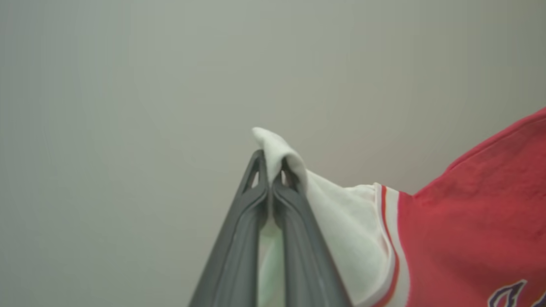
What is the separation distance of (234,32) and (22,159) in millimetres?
331

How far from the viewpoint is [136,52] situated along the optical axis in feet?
0.961

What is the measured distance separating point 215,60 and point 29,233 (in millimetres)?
323

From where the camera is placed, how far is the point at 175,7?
305 millimetres

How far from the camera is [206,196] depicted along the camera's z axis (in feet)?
1.007

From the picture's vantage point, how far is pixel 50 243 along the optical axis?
28.2 centimetres

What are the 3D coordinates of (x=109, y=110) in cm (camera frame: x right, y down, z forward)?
(-20.6, -5.4, 28.6)

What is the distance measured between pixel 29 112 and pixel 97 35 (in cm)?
14.1

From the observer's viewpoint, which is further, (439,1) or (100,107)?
(439,1)

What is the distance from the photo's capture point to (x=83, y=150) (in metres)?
0.284

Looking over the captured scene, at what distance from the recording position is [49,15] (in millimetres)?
300

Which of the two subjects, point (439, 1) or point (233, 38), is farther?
point (439, 1)

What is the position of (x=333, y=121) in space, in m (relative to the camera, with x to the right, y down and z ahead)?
(0.086, -0.046, 0.342)

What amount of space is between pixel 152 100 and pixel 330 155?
257 mm

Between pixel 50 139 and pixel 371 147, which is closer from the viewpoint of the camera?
pixel 50 139

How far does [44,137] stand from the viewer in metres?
0.284

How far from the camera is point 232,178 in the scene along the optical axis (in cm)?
31.1
